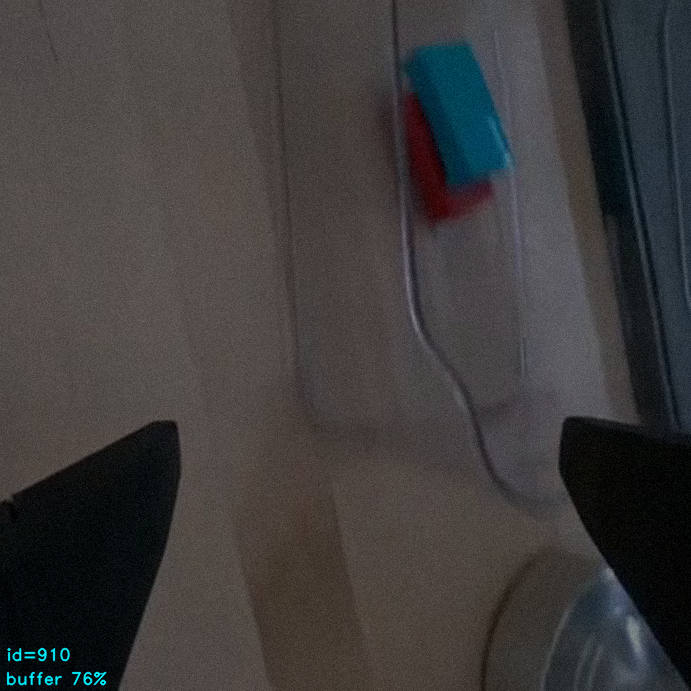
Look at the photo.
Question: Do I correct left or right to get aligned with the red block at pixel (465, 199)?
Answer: right

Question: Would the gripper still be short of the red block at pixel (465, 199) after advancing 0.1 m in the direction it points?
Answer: yes

